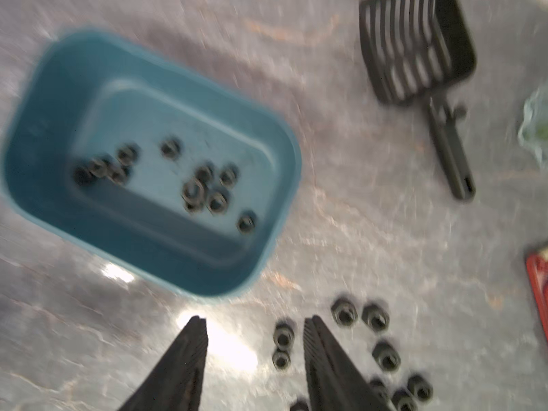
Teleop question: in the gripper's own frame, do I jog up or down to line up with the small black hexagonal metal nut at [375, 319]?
Down
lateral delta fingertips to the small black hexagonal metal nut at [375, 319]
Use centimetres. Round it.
Right: 14cm
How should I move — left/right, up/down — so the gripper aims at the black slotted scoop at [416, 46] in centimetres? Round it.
Right: 17cm; up: 12cm
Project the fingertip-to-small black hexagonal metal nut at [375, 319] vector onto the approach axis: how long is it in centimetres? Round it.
Roughly 11cm
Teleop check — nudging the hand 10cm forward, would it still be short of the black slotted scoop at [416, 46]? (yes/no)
Yes
